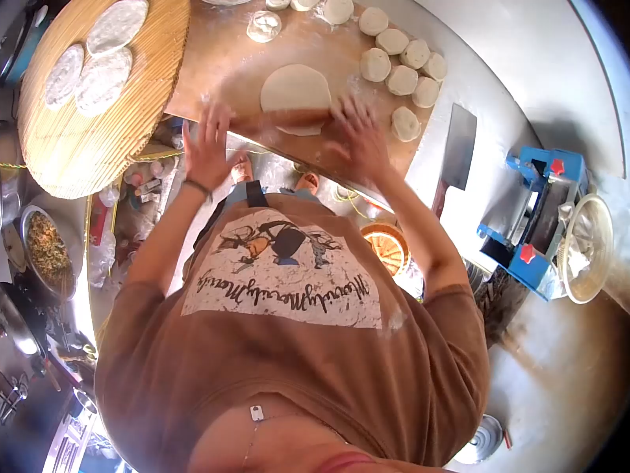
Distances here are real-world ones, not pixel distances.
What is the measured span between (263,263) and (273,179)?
115.7cm

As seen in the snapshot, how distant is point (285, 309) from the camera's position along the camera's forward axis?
19.7 cm

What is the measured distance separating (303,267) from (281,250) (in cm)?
3.7

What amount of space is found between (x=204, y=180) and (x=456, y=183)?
0.596 meters

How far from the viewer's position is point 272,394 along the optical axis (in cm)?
15.8

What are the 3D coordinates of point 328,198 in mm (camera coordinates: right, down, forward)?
(79, -221, 1411)

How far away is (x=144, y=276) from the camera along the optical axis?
273 millimetres

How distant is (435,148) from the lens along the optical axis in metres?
0.515

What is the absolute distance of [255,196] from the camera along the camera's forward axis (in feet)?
1.472

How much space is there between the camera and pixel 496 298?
84.34 inches

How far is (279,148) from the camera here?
0.468 m

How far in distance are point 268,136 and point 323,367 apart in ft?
1.375

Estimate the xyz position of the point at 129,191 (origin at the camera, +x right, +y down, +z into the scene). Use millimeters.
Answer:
(-1137, -275, 1156)

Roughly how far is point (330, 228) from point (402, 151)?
265 millimetres

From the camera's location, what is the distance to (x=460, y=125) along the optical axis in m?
0.496

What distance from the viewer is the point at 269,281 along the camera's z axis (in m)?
0.212

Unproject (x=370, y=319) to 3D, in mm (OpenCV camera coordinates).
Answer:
(49, 73, 201)
